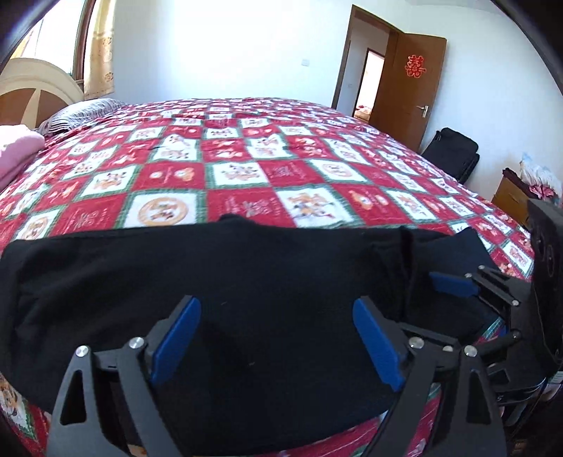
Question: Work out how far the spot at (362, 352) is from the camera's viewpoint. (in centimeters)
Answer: 12.1

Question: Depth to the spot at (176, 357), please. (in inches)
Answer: 3.0

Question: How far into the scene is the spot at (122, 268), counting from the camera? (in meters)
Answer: 0.120

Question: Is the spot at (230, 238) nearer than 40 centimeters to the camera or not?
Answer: yes

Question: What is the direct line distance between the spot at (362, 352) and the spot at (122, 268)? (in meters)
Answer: 0.172

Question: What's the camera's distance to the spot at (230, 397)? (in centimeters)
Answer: 9.2

